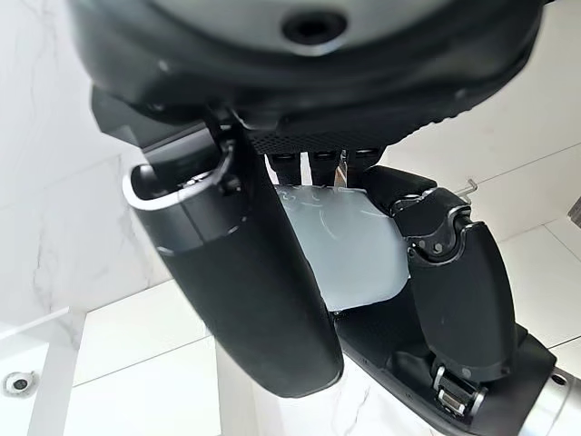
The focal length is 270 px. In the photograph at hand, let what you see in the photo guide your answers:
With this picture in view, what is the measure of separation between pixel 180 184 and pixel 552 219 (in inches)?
53.31

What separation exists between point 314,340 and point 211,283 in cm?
4.0

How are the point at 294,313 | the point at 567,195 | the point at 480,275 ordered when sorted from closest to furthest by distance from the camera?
the point at 294,313 → the point at 480,275 → the point at 567,195

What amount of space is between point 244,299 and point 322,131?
0.048m

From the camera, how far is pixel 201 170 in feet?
0.209

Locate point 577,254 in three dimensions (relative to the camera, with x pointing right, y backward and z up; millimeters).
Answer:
(991, -934, -99)

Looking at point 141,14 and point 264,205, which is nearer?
point 141,14

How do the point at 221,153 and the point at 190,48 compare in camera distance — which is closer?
the point at 190,48

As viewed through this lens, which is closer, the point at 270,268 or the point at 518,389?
the point at 270,268

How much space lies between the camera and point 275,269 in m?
0.074

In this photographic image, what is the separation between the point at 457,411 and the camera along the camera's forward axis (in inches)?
5.83

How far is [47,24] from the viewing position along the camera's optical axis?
54.6 centimetres

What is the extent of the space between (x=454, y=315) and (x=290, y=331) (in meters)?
0.103

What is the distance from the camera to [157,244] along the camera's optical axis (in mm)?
68

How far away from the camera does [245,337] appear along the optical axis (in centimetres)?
8.3

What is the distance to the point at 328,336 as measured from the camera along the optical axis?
9.6cm

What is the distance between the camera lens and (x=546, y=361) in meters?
0.152

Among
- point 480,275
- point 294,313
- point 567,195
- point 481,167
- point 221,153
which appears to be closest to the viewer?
point 221,153

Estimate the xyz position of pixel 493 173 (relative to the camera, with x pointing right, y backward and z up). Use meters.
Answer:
(0.527, -0.713, 0.136)

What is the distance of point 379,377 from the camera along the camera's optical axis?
18.0 cm

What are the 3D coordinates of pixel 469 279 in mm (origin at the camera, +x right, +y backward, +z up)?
(88, -134, -26)

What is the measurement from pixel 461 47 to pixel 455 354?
0.502 ft

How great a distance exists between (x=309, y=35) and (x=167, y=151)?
0.038m
